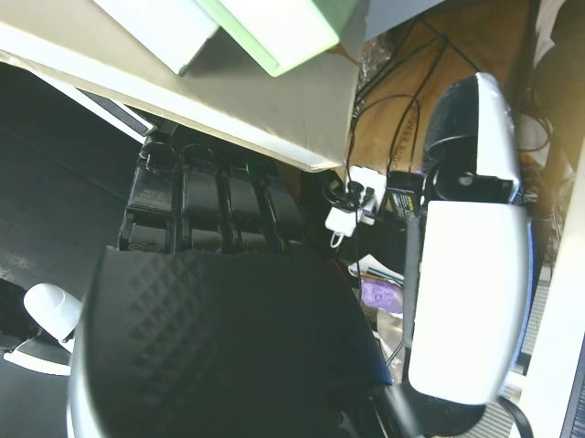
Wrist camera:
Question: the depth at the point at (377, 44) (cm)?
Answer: 83.8 cm, roughly.

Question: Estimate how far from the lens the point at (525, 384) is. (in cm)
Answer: 58.1 cm, roughly.

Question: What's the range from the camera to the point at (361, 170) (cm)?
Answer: The depth is 68.5 cm.

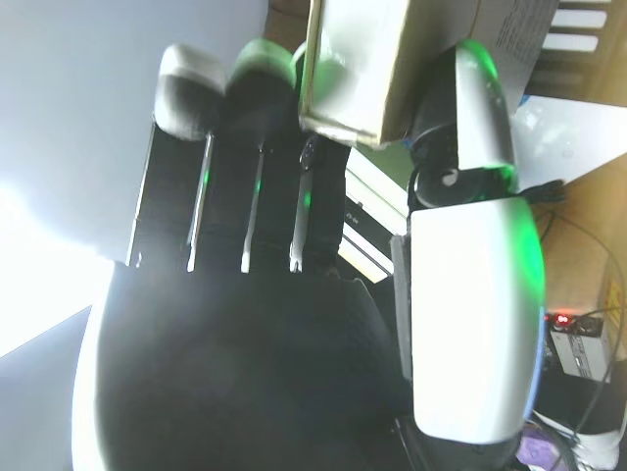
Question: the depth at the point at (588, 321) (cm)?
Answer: 71.7 cm, roughly.

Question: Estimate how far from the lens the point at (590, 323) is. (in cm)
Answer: 71.5 cm, roughly.

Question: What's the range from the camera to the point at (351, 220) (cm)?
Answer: The depth is 47.1 cm.

